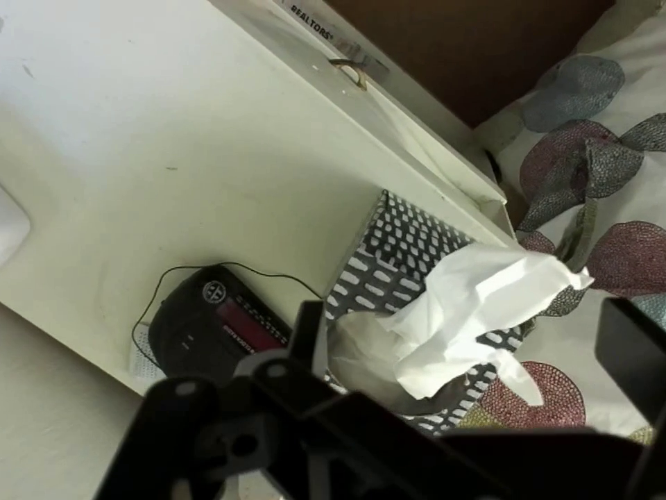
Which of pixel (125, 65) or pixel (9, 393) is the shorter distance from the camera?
pixel (125, 65)
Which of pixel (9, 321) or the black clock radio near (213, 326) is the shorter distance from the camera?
the black clock radio near (213, 326)
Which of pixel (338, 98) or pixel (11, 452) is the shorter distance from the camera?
pixel (338, 98)
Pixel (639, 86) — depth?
about 637 mm
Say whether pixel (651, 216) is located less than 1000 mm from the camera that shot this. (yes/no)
yes
